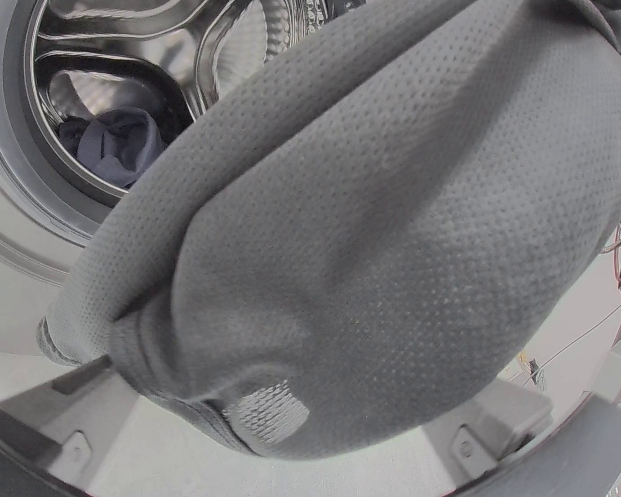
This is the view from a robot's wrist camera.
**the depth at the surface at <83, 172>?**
0.150 m from the camera.

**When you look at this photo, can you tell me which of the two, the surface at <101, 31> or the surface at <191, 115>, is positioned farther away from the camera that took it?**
It would be the surface at <191, 115>.

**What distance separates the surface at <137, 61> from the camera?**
Depth: 0.222 m.

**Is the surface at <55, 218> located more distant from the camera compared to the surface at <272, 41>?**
no

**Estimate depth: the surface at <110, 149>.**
0.229 m.

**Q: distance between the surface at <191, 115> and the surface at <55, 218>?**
approx 0.338 m

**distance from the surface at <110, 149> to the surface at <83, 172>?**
The distance is about 0.118 m.

